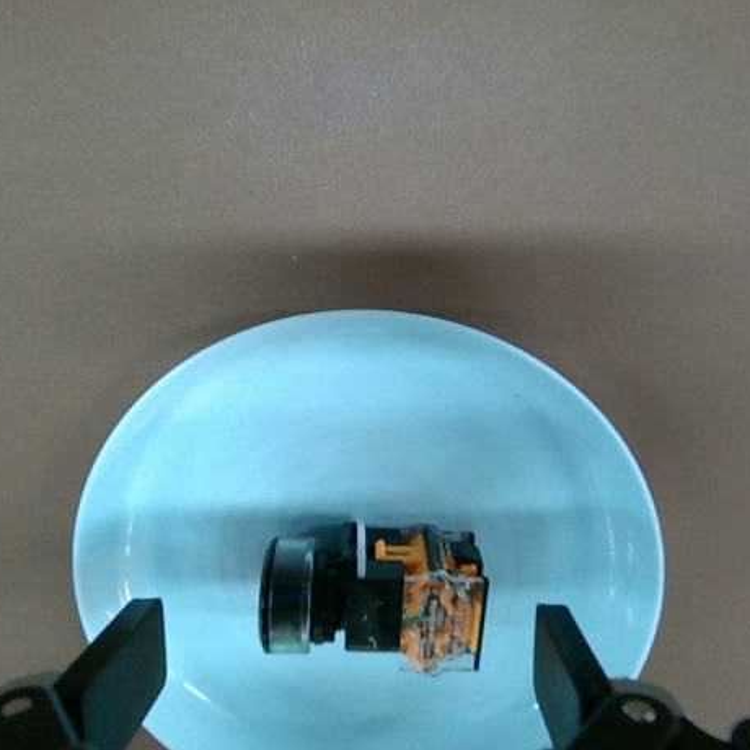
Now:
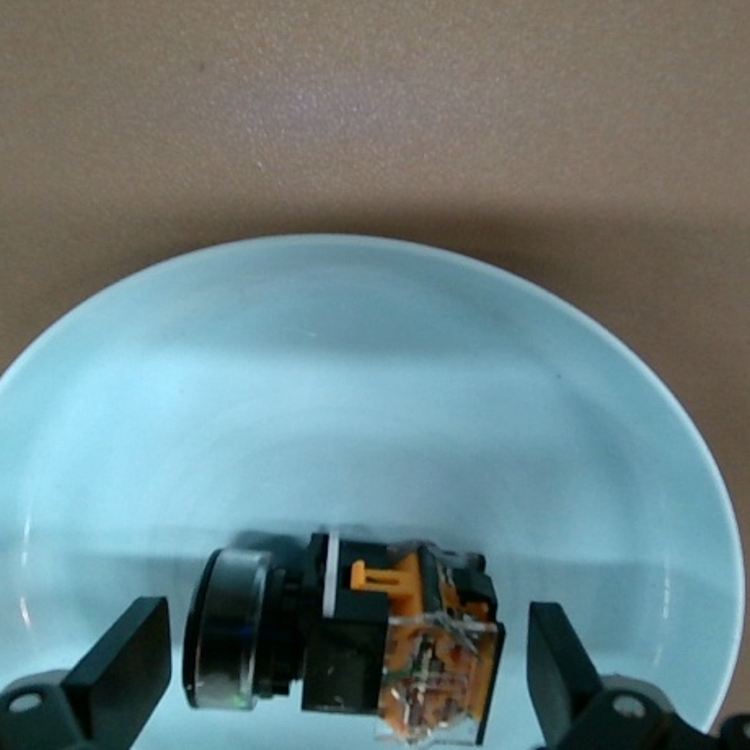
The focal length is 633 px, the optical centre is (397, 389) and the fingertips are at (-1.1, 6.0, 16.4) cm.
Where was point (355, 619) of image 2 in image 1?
[381, 578]
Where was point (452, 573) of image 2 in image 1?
[449, 545]
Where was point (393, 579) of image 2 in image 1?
[406, 552]
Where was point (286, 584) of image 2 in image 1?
[328, 560]
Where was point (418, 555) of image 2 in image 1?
[423, 534]
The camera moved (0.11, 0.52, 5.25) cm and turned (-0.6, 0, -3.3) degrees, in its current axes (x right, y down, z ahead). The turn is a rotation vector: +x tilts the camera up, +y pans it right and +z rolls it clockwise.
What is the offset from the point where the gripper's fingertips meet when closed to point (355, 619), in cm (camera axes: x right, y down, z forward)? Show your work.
In image 1: (381, 578)
Lens distortion: small
With the camera's turn undone = (381, 578) rotated by (0.6, 0, 3.3) degrees = (370, 570)
Parallax in y = 570 - 619 = -49 px
Pixels from centre = 570 - 389 = 181 px
Depth = (focal length * move down - pixels from centre * move ahead) / parallax = (633 * 0.52 - 181 * 5.25) / (-49) = (329.16 - 950.25) / (-49) = -621.09 / (-49) = 12.7 cm
Right of the camera = (x - centre x) * depth / focal length = (355 - 397) * 12.7 / 633 = -0.8 cm
Down from the camera = (y - centre y) * depth / focal length = (619 - 389) * 12.7 / 633 = 4.6 cm
Offset = (right, down, depth) - fingertips = (-0.8, 4.6, 12.7) - (-1.1, 6.0, 16.4) = (0.3, -1.4, -3.7) cm
Between the fingers? maybe
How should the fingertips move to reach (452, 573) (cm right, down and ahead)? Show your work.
In image 1: (449, 545)
Lens distortion: small
With the camera's turn undone = (449, 545) rotated by (0.6, 0, 3.3) degrees = (440, 541)
Parallax in y = 541 - 573 = -32 px
Pixels from centre = 541 - 389 = 152 px
Depth = (focal length * move down - pixels from centre * move ahead) / parallax = (633 * 0.52 - 152 * 5.25) / (-32) = (329.16 - 798) / (-32) = -468.84 / (-32) = 14.7 cm
Right of the camera = (x - centre x) * depth / focal length = (452 - 397) * 14.7 / 633 = 1.3 cm
Down from the camera = (y - centre y) * depth / focal length = (573 - 389) * 14.7 / 633 = 4.3 cm
Offset = (right, down, depth) - fingertips = (1.3, 4.3, 14.7) - (-1.1, 6.0, 16.4) = (2.4, -1.7, -1.7) cm
Between the fingers? no
